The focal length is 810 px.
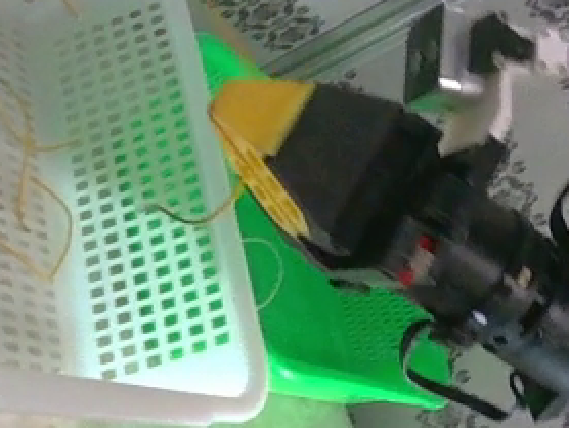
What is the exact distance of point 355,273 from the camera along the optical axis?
1.002 ft

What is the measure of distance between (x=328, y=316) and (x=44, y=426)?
405mm

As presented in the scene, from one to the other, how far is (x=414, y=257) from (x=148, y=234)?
245mm

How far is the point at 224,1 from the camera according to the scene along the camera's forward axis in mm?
801

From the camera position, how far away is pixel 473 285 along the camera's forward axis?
0.31m

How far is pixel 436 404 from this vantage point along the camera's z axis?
2.265 ft

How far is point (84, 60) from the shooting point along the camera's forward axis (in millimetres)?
561

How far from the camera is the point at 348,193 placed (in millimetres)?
300

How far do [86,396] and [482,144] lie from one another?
182 millimetres

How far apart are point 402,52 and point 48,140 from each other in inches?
18.26

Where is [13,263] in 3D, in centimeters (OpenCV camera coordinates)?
(-14.9, 2.8, 46.8)

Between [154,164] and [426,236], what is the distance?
0.26 meters

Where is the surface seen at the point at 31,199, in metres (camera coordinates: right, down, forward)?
(-0.149, -0.008, 0.504)

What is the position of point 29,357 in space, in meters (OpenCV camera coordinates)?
(-0.135, 0.078, 0.449)

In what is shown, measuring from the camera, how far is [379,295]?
2.666 ft

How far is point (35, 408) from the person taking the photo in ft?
1.00

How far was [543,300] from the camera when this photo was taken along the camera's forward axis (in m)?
0.32

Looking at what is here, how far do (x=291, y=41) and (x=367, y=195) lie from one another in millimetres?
623
